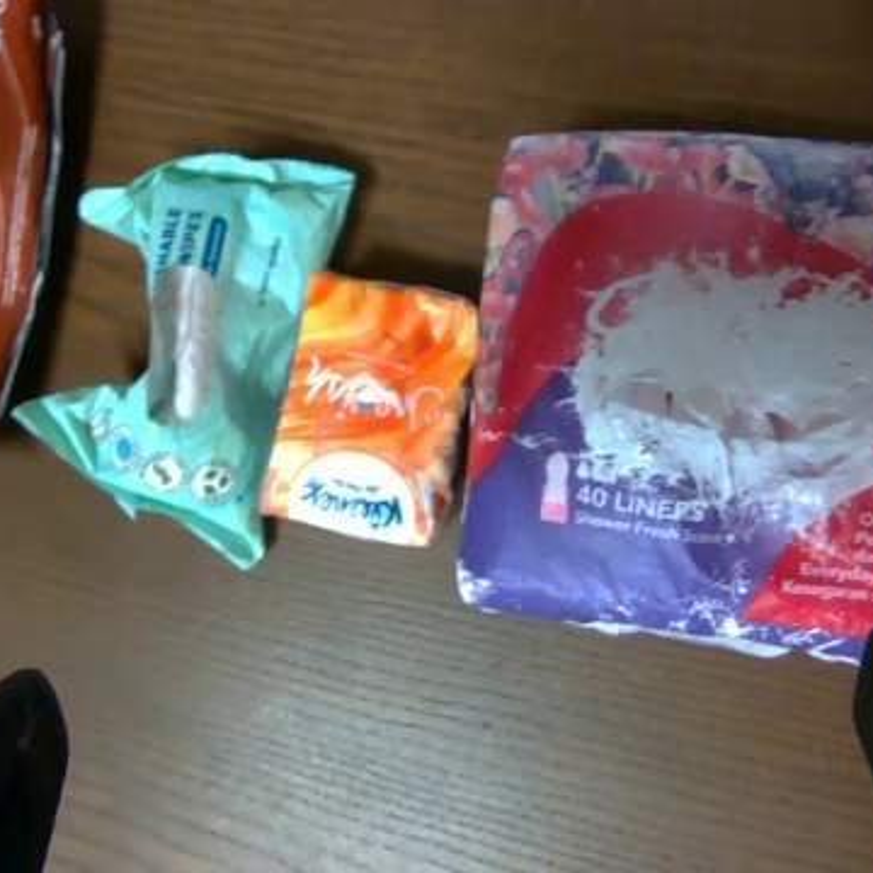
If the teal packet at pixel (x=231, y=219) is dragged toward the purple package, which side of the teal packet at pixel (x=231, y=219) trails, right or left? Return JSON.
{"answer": "left"}
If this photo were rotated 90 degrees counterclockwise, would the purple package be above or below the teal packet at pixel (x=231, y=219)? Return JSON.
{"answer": "above"}
